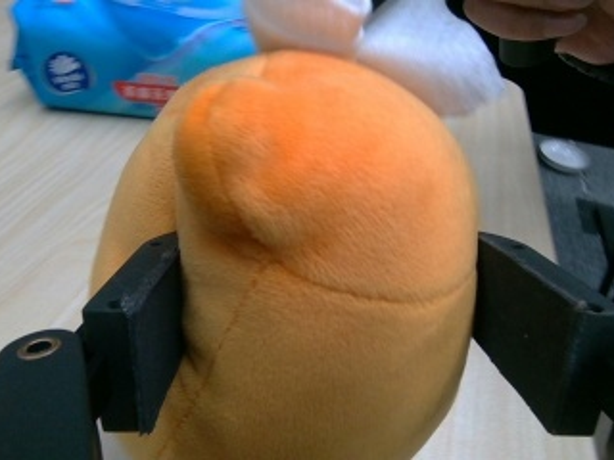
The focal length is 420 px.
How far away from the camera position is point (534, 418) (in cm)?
17.1

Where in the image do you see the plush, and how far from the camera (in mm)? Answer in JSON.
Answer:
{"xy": [319, 238], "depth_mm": 62}

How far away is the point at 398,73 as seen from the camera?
11.3cm

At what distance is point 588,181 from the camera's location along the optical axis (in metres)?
1.463

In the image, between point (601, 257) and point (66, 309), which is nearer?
point (66, 309)

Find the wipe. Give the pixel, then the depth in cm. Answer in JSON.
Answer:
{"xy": [423, 58], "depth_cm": 11.2}

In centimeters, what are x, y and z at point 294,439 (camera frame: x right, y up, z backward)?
(-0.2, -3.5, -6.8)

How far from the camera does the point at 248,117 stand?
61 mm

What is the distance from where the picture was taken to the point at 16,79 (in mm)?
327

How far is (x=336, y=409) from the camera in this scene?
2.62 inches

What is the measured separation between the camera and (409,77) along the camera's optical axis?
0.370ft

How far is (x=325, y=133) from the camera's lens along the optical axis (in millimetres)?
64

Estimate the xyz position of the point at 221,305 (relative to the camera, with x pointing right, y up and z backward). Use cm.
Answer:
(-1.5, -1.3, -7.1)

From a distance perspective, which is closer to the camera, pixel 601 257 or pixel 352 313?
pixel 352 313

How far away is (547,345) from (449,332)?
15mm

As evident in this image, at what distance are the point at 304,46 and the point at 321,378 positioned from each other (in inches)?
3.27

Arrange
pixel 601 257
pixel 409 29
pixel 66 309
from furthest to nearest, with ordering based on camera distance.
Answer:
pixel 601 257, pixel 66 309, pixel 409 29

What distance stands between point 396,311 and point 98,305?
47 millimetres

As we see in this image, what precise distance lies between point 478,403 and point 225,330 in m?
0.144
